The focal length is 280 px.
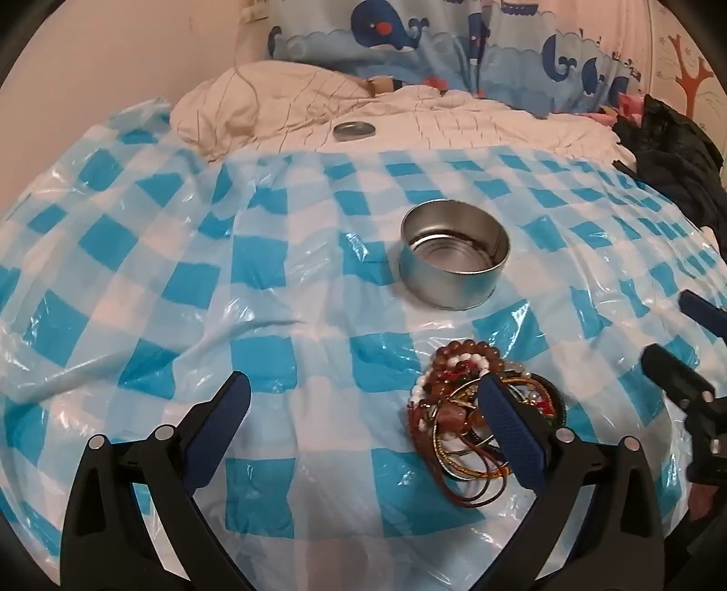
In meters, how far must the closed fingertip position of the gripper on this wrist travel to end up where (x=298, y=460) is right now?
0.069

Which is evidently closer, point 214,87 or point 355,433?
point 355,433

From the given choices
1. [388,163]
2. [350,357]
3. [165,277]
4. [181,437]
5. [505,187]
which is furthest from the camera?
[388,163]

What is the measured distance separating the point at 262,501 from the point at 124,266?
25.1 cm

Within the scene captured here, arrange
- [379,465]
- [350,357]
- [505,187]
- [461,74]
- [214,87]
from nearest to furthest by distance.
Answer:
1. [379,465]
2. [350,357]
3. [505,187]
4. [214,87]
5. [461,74]

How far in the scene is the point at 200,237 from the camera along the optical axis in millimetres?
302

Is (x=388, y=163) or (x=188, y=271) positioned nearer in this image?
(x=188, y=271)

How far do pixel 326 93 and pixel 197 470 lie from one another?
1.014 m

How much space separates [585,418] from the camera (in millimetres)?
143

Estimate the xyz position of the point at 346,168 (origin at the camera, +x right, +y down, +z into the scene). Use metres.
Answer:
(-0.023, -0.204, 0.417)

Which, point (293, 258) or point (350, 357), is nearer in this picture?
point (350, 357)

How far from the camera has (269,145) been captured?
572 millimetres

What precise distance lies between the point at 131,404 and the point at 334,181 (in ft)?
1.222

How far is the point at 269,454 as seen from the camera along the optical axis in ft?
0.502

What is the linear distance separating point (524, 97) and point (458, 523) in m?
1.172

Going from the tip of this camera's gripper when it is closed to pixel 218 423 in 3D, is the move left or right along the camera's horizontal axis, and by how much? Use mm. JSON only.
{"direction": "left", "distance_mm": 50}

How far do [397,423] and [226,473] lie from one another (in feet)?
0.401

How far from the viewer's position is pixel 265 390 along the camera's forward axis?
19.4 centimetres

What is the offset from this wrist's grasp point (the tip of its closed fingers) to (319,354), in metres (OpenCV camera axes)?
(-0.032, 0.011, 0.081)

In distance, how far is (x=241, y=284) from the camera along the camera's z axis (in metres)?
0.227

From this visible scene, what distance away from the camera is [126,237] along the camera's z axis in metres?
0.220

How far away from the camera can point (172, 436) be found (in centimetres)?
6.2

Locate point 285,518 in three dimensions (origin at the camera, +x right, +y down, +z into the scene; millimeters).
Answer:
(-45, 131, 121)

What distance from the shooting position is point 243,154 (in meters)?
0.378

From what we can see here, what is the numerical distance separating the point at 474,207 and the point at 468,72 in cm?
94.1

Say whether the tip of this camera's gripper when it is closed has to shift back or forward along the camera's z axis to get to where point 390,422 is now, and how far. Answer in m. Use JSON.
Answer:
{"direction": "forward", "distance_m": 0.038}

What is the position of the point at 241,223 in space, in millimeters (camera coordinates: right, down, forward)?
(-123, -74, 264)
